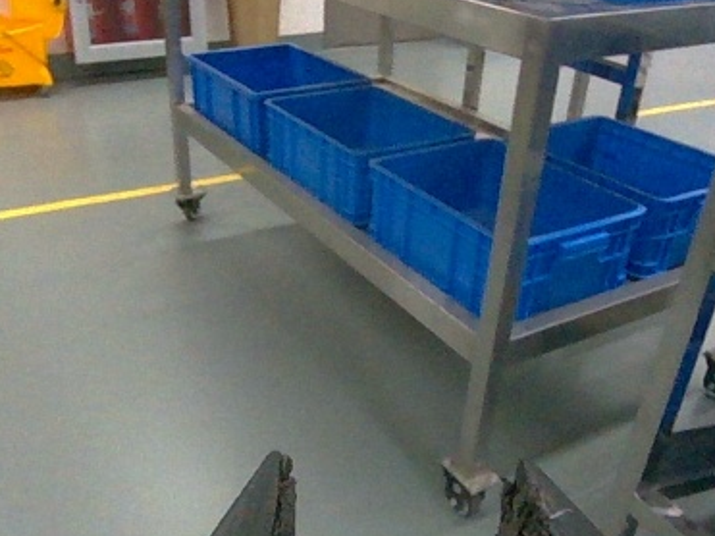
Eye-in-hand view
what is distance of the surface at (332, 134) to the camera 204.7 centimetres
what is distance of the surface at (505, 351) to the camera 128.0 centimetres
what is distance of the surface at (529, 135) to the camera 109.4 centimetres
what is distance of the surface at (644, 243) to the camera 147.0 centimetres
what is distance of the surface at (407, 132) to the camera 196.7 centimetres
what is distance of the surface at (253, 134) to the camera 199.7 centimetres
